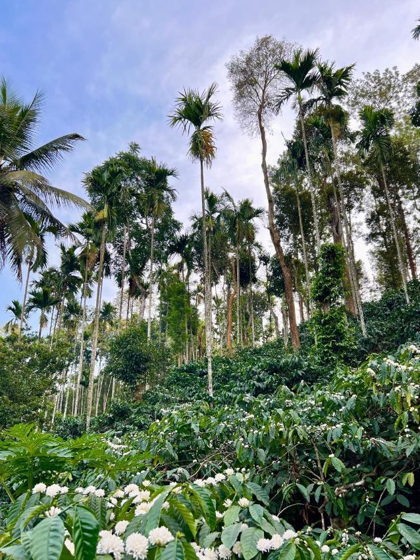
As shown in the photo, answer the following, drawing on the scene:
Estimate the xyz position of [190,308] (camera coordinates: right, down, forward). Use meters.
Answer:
(-1.15, 1.69, 19.76)

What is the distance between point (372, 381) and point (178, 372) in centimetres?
1014

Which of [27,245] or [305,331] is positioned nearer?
[27,245]

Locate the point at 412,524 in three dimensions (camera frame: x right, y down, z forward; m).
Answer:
(1.93, 2.34, 3.13)

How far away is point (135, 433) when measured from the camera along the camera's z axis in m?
5.34

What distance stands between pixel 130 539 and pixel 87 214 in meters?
14.7

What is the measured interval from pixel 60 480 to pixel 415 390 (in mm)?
2736

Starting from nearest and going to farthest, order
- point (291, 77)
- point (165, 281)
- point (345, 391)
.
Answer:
point (345, 391) → point (291, 77) → point (165, 281)

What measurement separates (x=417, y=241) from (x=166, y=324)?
15944 mm

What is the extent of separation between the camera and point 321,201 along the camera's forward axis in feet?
61.1

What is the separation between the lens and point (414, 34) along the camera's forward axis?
11.4 m

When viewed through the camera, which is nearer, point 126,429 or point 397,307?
point 126,429

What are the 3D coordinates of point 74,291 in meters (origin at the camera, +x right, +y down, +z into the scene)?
(-7.71, 0.65, 19.10)

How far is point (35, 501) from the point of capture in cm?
128

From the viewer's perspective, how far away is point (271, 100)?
1257 centimetres

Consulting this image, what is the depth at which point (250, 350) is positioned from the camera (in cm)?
1462

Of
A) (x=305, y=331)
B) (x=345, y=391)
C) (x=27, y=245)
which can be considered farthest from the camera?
(x=305, y=331)

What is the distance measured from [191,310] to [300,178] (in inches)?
382

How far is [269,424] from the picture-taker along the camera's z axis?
2.69 m

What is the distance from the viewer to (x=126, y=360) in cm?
1170

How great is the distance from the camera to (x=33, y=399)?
9.65 metres

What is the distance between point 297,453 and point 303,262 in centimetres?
1868

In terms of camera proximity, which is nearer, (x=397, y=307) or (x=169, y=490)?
(x=169, y=490)
